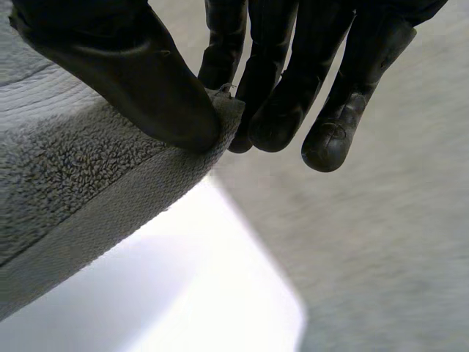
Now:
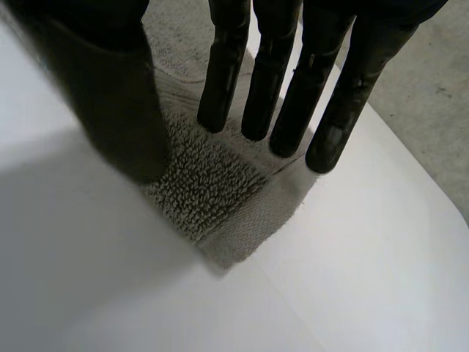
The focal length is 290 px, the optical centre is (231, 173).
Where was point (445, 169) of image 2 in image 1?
[290, 273]
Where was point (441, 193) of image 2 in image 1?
[285, 293]
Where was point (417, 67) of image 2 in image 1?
[268, 198]
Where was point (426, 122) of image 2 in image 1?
[276, 237]
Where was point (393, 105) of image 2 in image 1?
[254, 222]
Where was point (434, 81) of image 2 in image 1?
[279, 209]
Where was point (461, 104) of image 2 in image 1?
[295, 228]
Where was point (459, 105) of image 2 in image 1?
[294, 228]
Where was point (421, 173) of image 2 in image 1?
[270, 276]
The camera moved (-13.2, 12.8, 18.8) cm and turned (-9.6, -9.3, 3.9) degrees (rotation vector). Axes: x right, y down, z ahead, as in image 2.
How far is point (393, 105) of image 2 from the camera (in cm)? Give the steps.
In image 1: (254, 222)
Lens distortion: small
Corrected for the turn = (254, 222) rotated by (9.6, 9.3, -3.9) degrees = (304, 170)
Disparity in x = 304 - 393 = -89 px
Pixels from centre = 304 - 231 = 73 px
Depth = (focal length * move right - pixels from centre * move ahead) / disparity = (290 * (-13.2) - 73 * 18.8) / (-89) = (-3828 - 1372.4) / (-89) = -5200.4 / (-89) = 58.4 cm
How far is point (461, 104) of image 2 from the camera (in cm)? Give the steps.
In image 1: (295, 228)
Lens distortion: small
Corrected for the turn = (295, 228) rotated by (9.6, 9.3, -3.9) degrees = (347, 174)
Disparity in x = 347 - 461 = -114 px
Pixels from centre = 347 - 231 = 116 px
Depth = (focal length * move right - pixels from centre * move ahead) / disparity = (290 * (-13.2) - 116 * 18.8) / (-114) = (-3828 - 2180.8) / (-114) = -6008.8 / (-114) = 52.7 cm
